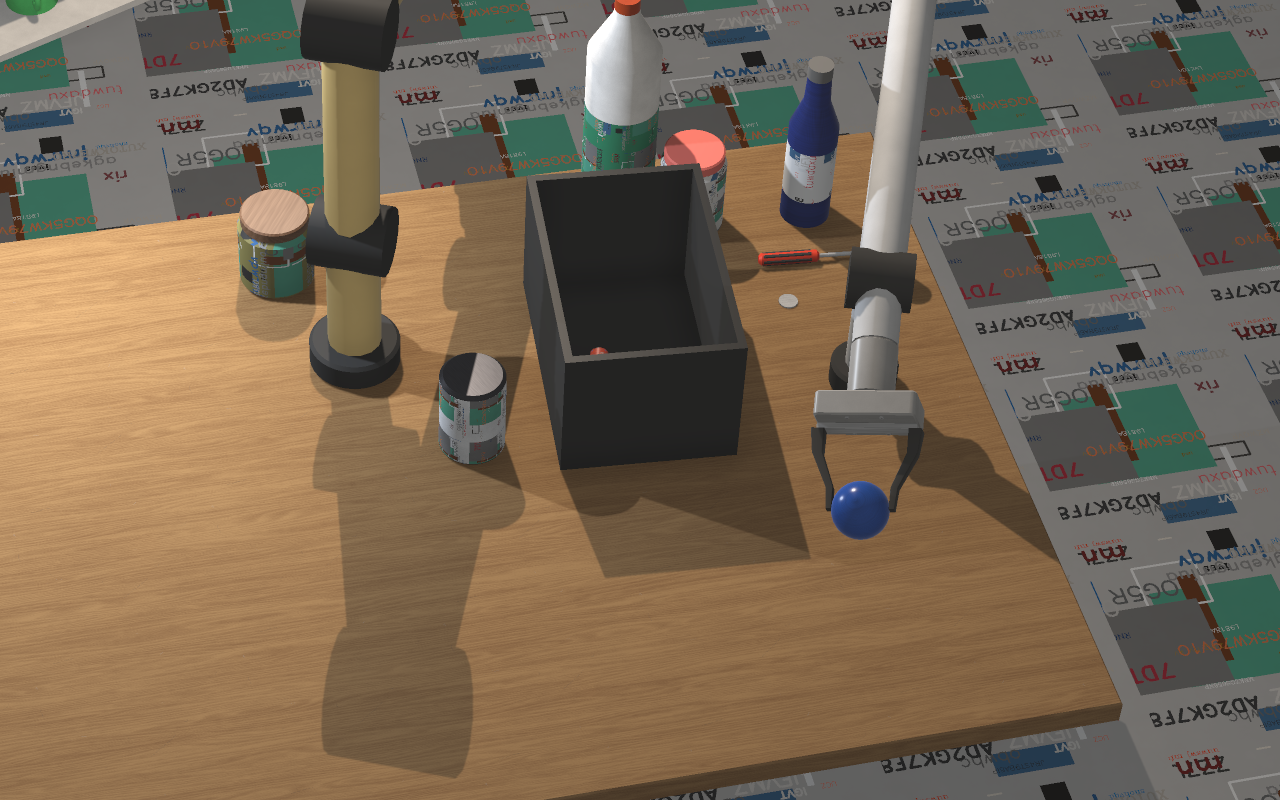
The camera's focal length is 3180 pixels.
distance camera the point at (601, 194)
11.9 feet

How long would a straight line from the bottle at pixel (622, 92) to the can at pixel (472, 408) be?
1.5 feet

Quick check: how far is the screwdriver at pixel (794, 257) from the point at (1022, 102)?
5.1 feet

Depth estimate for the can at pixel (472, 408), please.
11.4 feet

